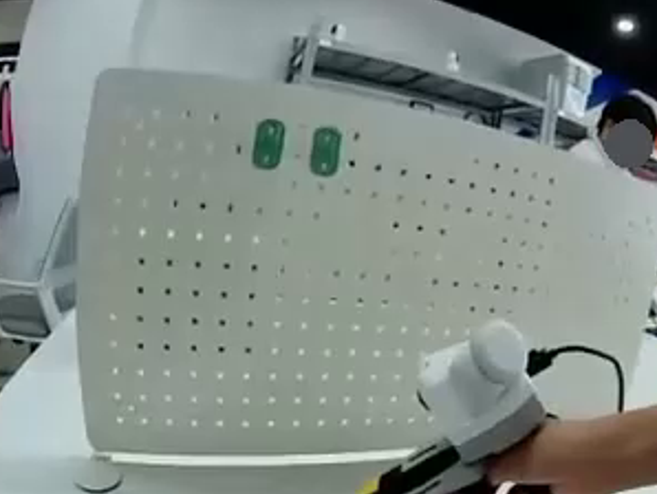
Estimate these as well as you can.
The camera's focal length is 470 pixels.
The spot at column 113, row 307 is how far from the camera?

39 centimeters from the camera.

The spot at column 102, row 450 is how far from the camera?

40 centimeters from the camera.

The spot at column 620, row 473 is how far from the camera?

22 centimeters from the camera.

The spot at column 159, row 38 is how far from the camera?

253 centimeters from the camera.

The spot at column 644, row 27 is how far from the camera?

279 centimeters from the camera.

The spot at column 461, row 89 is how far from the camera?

270 centimeters from the camera.

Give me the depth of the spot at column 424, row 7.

Its depth is about 298 centimeters.

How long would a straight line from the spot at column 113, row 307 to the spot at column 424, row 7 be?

About 324 centimeters.

